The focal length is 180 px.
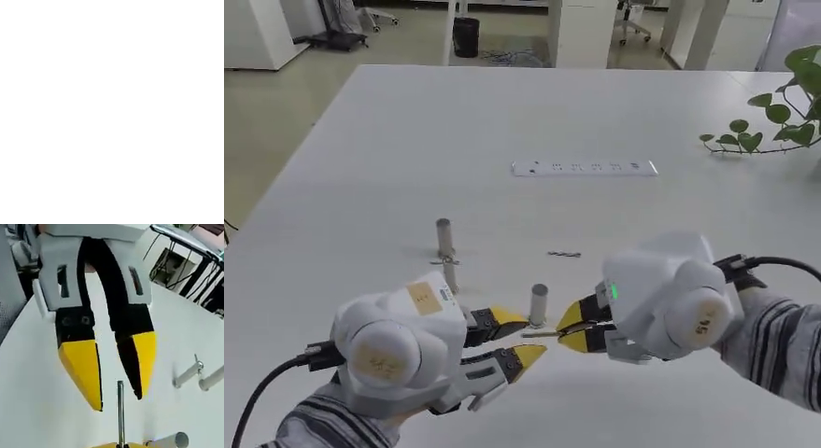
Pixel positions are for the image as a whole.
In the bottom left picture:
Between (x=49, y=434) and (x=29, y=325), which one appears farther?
(x=29, y=325)

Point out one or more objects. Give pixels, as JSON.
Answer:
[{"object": "cotter", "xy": [118, 413]}]

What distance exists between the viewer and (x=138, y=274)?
136 mm

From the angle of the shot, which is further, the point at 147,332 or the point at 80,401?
the point at 80,401

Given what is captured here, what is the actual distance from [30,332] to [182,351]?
28.8 cm

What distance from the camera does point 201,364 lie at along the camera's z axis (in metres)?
0.238

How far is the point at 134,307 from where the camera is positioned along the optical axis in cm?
13.0

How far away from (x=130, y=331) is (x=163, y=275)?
254.3 centimetres

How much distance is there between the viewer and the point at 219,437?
235 mm

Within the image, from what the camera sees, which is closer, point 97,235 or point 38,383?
point 97,235

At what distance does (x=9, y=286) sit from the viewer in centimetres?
24.9

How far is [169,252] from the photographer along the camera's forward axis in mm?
2098

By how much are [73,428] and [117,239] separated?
198mm

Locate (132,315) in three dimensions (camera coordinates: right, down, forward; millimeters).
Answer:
(14, -15, 128)

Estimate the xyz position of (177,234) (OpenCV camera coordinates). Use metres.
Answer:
(0.195, -0.320, 0.454)

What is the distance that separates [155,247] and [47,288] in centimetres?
187.9

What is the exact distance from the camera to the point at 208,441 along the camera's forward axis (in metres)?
0.223

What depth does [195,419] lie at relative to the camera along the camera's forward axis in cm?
24.5
